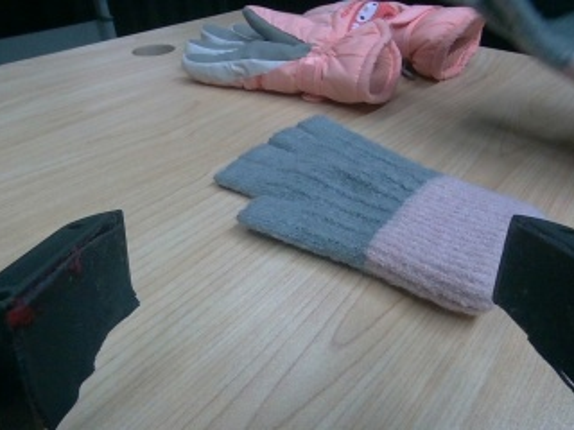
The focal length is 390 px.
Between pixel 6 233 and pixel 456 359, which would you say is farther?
pixel 6 233

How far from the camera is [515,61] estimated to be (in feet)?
1.346

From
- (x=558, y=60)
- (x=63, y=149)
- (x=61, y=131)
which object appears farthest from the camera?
(x=61, y=131)

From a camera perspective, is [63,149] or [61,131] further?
[61,131]

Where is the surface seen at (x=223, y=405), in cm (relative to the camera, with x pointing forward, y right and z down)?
(12.7, -2.1, 6.3)

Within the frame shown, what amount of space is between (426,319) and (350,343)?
33 millimetres

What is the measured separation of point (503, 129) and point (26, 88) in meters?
0.412

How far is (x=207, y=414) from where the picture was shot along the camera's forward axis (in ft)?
0.409

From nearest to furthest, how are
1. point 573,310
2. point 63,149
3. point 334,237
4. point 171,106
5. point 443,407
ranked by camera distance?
1. point 573,310
2. point 443,407
3. point 334,237
4. point 63,149
5. point 171,106

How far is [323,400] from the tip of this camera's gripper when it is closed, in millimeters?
56

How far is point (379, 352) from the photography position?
0.469 feet

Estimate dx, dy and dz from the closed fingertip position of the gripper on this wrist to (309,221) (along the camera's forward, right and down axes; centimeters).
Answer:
(7.2, 0.4, -0.5)

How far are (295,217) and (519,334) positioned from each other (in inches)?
4.04

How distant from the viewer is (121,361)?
139mm

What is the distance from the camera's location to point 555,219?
8.07 inches

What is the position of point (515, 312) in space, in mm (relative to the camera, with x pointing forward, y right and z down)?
(88, 51, 22)

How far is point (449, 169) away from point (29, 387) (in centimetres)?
23.8

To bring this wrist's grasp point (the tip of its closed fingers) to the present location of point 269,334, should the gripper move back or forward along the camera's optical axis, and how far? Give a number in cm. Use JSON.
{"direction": "forward", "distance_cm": 3.5}

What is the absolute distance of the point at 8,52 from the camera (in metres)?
1.302

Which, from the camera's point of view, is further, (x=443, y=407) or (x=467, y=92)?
(x=467, y=92)

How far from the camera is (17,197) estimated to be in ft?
0.715

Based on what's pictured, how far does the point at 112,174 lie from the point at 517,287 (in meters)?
0.224

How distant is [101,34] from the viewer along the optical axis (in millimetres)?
1519

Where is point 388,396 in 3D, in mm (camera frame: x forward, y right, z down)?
(130, 34, 61)

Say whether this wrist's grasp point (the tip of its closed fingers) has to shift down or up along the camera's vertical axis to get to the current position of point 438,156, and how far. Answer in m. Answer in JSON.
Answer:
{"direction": "up", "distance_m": 0.045}

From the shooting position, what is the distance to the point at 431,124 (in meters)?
0.292

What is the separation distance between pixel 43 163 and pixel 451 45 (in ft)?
1.105
